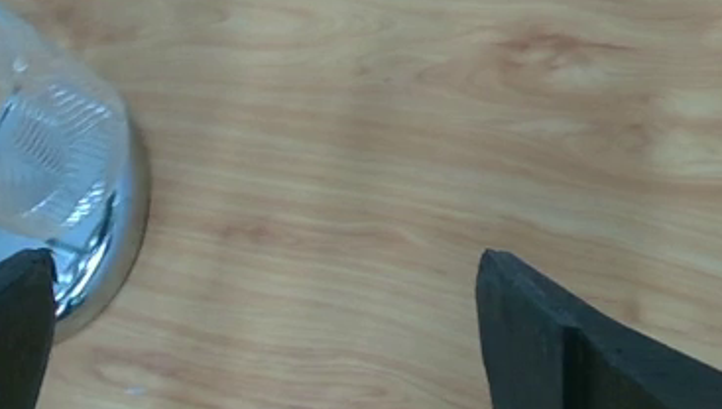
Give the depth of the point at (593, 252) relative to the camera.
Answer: 14.6 in
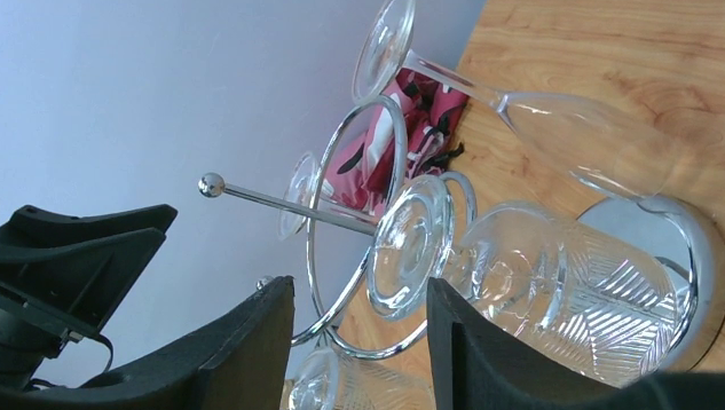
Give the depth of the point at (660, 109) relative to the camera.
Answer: 15.1 in
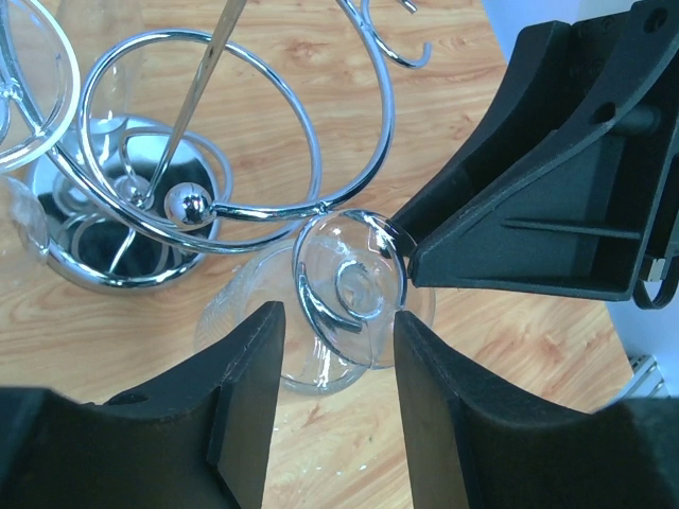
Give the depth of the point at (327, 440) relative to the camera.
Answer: 16.1 in
